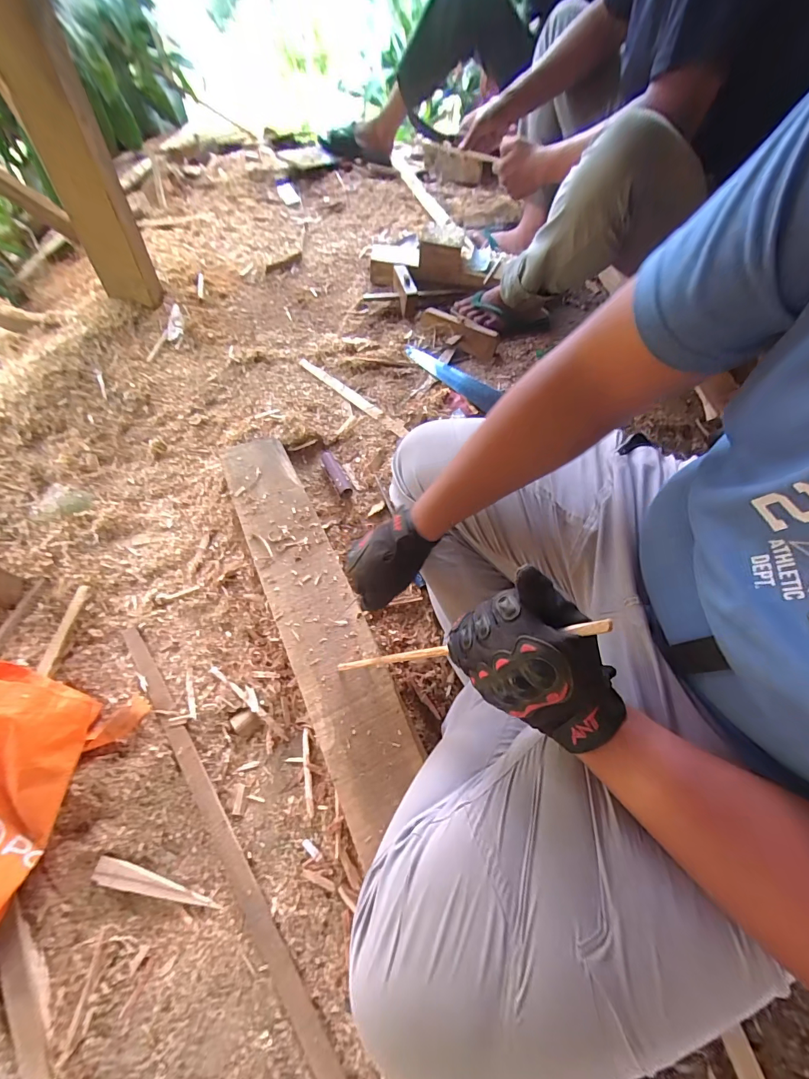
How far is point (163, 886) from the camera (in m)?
0.489
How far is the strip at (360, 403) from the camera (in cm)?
86.7
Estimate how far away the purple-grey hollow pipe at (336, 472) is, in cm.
76.4
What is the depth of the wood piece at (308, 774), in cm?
55.3
